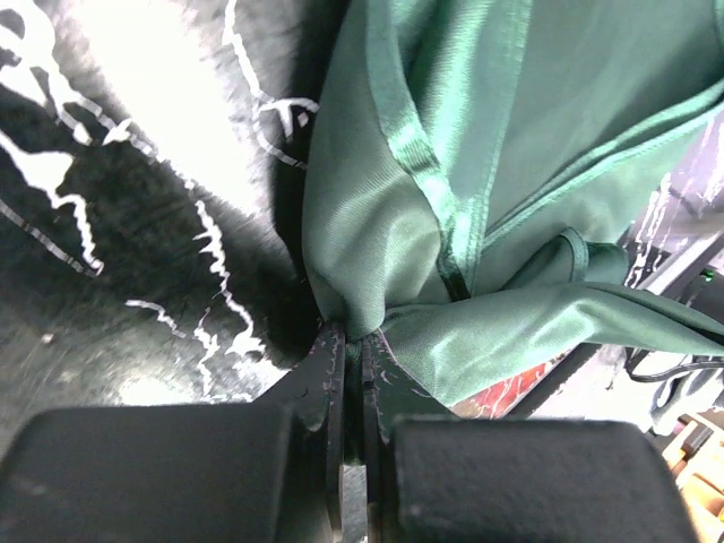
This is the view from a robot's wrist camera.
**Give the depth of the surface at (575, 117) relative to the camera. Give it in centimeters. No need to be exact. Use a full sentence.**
The distance between the lens and the surface at (575, 117) is 18 centimeters.

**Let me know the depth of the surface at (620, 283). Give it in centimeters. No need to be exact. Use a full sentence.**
From the lens, the surface at (620, 283) is about 24 centimeters away.

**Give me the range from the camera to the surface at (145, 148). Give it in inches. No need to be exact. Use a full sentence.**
The camera sees the surface at (145, 148) at a depth of 4 inches.

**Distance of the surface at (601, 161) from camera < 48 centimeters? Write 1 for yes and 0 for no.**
1

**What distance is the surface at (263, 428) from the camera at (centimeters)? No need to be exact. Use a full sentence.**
The distance between the lens and the surface at (263, 428) is 4 centimeters.

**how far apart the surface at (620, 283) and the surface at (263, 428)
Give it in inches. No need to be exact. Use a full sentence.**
From the surface at (620, 283) to the surface at (263, 428) it is 10 inches.

